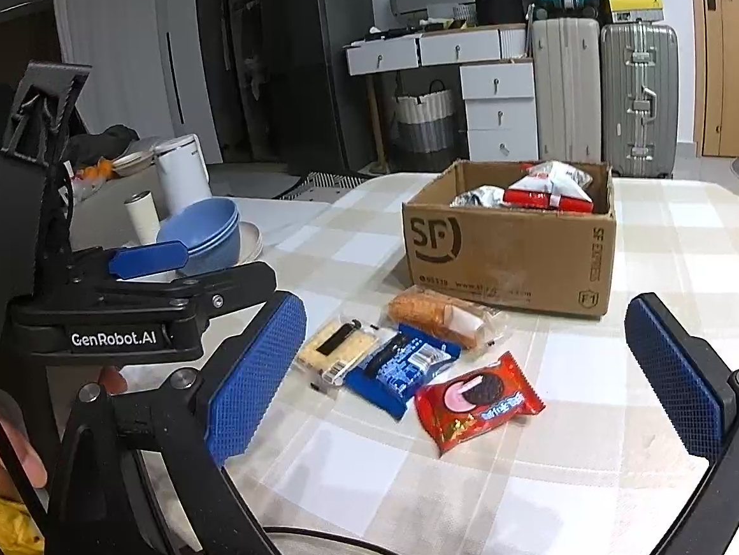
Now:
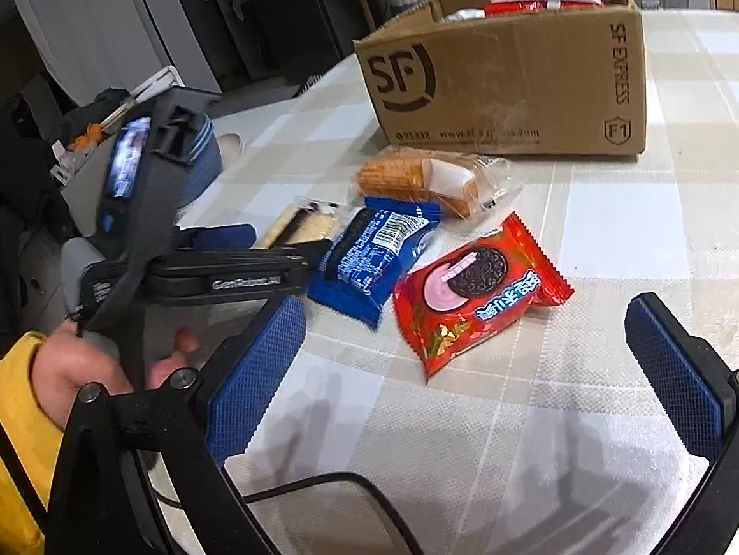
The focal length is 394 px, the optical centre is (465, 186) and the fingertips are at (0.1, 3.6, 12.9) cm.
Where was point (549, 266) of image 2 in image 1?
[530, 390]
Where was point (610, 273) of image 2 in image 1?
[571, 397]
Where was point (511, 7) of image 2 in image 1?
[523, 196]
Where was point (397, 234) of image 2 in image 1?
[428, 360]
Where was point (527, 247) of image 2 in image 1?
[516, 376]
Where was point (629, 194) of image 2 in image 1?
[590, 345]
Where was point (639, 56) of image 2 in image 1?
[610, 252]
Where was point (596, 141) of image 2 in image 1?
[571, 304]
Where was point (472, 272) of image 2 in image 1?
[479, 389]
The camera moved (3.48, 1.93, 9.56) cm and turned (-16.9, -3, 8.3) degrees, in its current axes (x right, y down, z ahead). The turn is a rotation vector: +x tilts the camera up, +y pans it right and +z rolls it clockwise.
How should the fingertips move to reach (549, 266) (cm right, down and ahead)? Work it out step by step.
Match in image 1: (530, 390)
Lens distortion: too large to triangulate
Depth by eye ~ 17.5 cm
Right of the camera ~ 3.9 cm
Down from the camera ~ 3.7 cm
From the fingertips = (right, down, depth) - fingertips = (3.9, 3.7, 17.5) - (0.1, 3.6, 12.9) = (3.8, 0.1, 4.6) cm
Would the fingertips close on that exact spot? no
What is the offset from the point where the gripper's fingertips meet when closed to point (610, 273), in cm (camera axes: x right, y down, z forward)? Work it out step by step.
Match in image 1: (571, 397)
Lens distortion: too large to triangulate
Depth by eye ~ 18.7 cm
Right of the camera ~ 7.4 cm
Down from the camera ~ 4.4 cm
From the fingertips = (right, down, depth) - fingertips = (7.4, 4.4, 18.7) - (0.1, 3.6, 12.9) = (7.3, 0.8, 5.8) cm
Would the fingertips close on that exact spot? no
